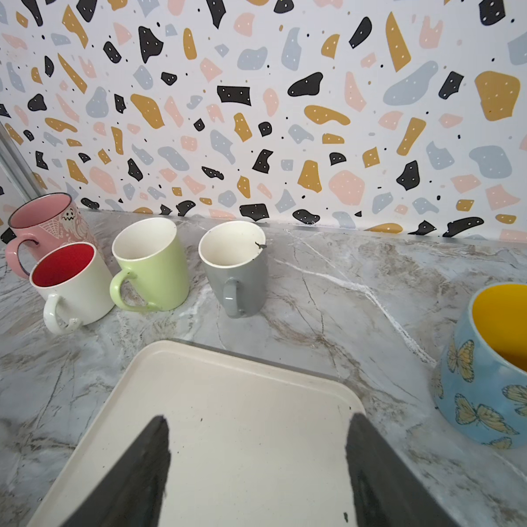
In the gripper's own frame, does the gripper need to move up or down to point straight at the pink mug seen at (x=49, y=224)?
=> down
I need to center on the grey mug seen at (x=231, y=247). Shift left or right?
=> left
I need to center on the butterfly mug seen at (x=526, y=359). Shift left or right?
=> right
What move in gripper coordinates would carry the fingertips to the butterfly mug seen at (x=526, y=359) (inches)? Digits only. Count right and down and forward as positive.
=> 9.3, 4.0, 5.5
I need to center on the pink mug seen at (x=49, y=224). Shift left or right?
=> left
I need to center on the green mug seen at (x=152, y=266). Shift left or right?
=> left
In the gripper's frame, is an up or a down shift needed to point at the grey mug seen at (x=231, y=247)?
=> down
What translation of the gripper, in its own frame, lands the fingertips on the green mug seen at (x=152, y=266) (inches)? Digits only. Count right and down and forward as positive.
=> -5.2, 3.0, 10.0
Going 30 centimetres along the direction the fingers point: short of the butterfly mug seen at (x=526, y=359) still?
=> Nope.
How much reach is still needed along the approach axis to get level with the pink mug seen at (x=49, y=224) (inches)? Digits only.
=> 12.7
